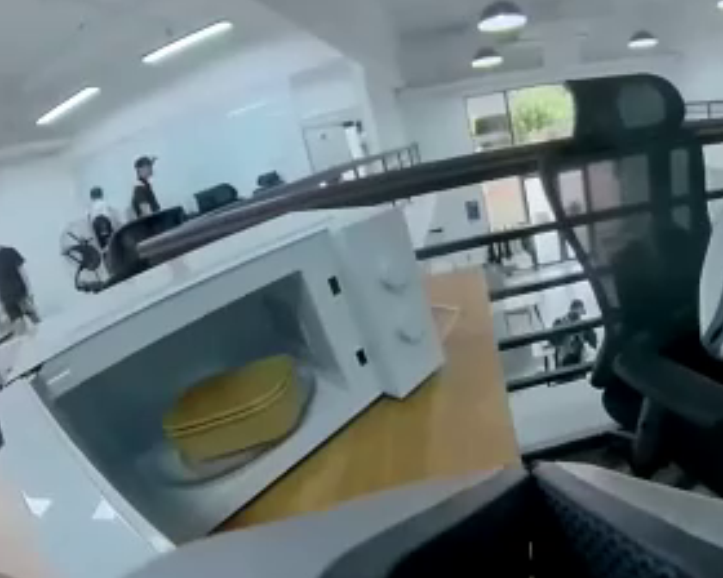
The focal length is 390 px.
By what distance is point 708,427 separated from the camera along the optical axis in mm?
382

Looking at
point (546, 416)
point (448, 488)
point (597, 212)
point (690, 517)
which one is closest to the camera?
point (690, 517)

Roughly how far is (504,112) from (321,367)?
5.354m

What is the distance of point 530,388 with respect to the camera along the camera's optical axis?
1420 millimetres

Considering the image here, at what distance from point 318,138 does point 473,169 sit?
4352 mm

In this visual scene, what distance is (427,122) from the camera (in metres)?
5.049

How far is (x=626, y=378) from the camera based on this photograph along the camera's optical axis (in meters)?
0.553

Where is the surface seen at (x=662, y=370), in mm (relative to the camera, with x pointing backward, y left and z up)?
(-514, -486, -151)

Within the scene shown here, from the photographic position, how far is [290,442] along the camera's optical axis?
0.496 meters

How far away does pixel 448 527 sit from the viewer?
0.073 metres

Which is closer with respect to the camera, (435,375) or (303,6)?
(435,375)

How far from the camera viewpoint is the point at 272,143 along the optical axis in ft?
16.251

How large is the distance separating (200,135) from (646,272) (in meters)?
5.220

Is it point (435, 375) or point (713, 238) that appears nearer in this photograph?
point (713, 238)

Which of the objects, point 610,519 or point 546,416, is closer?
point 610,519

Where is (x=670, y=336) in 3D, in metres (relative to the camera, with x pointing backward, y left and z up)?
(-0.732, -0.719, -0.132)

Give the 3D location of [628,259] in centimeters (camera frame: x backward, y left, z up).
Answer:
(-72.5, -58.3, 6.3)

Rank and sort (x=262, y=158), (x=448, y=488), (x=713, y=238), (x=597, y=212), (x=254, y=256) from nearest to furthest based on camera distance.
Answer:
(x=448, y=488), (x=713, y=238), (x=254, y=256), (x=597, y=212), (x=262, y=158)

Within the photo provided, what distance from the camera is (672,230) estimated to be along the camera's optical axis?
70.1cm

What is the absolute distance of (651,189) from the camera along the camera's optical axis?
69.6 cm

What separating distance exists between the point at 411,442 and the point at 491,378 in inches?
5.92

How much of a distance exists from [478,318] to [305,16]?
121.23 inches

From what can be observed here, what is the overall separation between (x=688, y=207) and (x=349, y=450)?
0.890m
